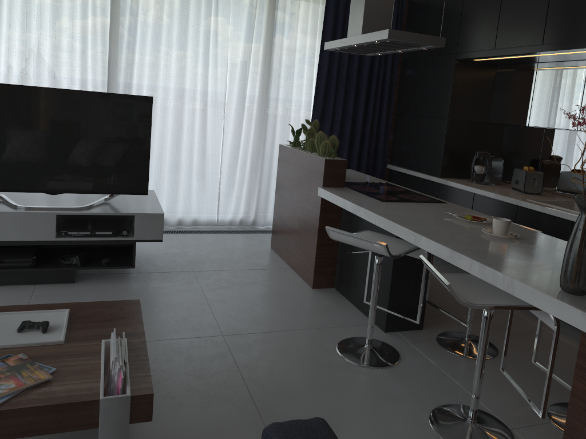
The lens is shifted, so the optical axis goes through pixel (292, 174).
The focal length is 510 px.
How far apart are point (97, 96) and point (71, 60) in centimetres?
139

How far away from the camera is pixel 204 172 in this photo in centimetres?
504

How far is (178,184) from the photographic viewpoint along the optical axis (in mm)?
4998

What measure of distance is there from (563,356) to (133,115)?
10.2ft

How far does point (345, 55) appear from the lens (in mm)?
5317

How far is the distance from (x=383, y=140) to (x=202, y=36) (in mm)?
2235

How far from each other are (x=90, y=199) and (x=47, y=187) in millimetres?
368

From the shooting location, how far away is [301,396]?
2.32 metres

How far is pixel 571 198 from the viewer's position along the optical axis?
419 cm

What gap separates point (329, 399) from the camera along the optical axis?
2.32 m

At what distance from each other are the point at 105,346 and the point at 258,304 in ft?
4.76

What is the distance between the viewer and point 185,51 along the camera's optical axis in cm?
479

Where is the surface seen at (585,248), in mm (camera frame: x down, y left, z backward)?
(543, -2143, -3707)

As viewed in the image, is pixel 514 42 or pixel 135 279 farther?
pixel 514 42

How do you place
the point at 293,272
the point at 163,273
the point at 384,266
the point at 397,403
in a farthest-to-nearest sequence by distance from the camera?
1. the point at 293,272
2. the point at 163,273
3. the point at 384,266
4. the point at 397,403

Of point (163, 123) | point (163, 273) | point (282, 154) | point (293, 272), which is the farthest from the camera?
point (163, 123)

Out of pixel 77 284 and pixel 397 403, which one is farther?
pixel 77 284

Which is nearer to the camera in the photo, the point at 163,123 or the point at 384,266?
the point at 384,266

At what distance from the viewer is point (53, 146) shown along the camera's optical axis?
3.36 metres

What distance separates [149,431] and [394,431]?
1.00 meters

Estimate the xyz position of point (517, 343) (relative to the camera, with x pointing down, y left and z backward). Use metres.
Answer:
(1.04, -1.37, -3.09)

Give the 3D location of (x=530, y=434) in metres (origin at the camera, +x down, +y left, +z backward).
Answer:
(1.13, -1.03, -2.19)

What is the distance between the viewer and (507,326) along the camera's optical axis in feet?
7.62
